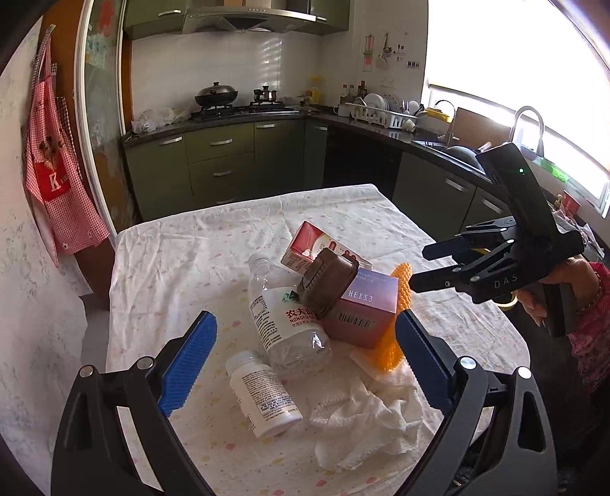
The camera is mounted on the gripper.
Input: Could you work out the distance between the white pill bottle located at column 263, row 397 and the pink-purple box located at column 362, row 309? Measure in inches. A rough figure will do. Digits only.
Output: 5
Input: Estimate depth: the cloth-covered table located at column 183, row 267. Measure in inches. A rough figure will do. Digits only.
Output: 14
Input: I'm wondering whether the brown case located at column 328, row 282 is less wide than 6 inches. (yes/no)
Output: yes
